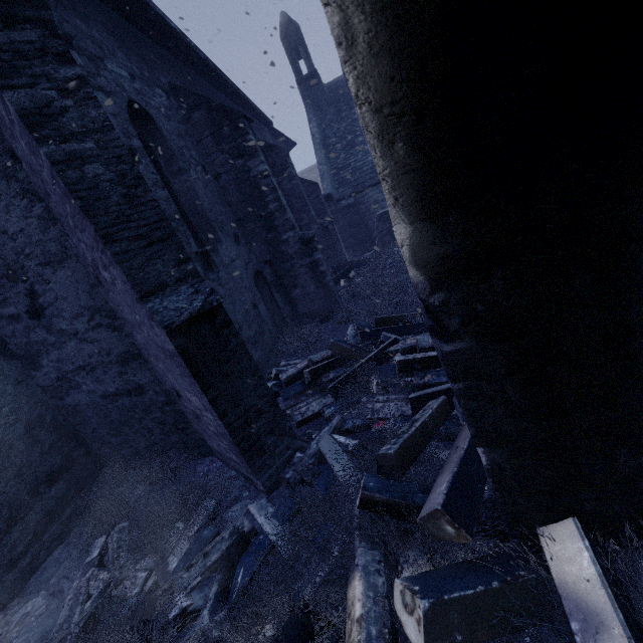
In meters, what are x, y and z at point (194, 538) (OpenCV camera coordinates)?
(-1.22, 2.08, 3.09)

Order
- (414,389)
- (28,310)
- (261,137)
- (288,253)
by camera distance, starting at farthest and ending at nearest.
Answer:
(261,137) > (288,253) > (28,310) > (414,389)

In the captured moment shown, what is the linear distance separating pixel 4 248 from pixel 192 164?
371 centimetres

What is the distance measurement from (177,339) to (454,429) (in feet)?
9.15

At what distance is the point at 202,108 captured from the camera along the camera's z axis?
6.88 meters

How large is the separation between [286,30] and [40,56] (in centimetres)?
2033

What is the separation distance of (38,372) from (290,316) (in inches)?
200

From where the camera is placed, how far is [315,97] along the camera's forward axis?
18.5 metres

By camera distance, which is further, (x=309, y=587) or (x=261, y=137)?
(x=261, y=137)

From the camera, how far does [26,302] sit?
4.24 meters

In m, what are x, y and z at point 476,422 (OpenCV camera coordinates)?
(0.78, 0.51, 1.62)

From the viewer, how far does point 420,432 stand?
2756 millimetres

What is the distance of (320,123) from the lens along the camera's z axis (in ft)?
57.7

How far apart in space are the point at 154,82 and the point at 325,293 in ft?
18.1

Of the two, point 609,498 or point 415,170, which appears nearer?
point 415,170

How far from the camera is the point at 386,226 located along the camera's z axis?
42.4 ft

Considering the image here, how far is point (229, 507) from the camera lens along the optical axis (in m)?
3.54

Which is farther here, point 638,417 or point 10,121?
point 10,121

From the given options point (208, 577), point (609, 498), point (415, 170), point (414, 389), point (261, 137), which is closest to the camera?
point (415, 170)

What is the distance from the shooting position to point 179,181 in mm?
6215

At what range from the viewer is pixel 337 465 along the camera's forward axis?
3.25 m

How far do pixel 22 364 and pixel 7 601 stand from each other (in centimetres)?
284

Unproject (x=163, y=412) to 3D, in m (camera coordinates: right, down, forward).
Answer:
(-2.27, 1.31, 4.62)
